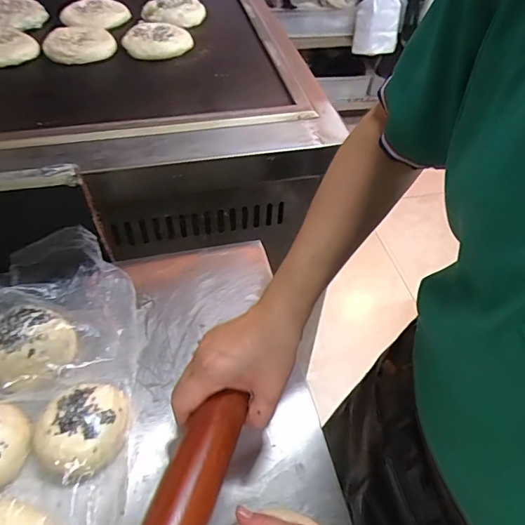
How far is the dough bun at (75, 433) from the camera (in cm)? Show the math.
Opposite edges: (79, 384), (79, 481)
Real span: about 9.1 cm
Apparent span = 481 - 384 = 97 px
Focal length: about 430 px
Depth = focal length * real span / apparent span = 430 * 9.1 / 97 = 40.3 cm
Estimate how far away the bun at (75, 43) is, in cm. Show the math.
Opposite edges: (41, 46), (117, 46)
Real span: about 14.4 cm
Apparent span = 117 - 41 = 76 px
Depth = focal length * real span / apparent span = 430 * 14.4 / 76 = 81.5 cm
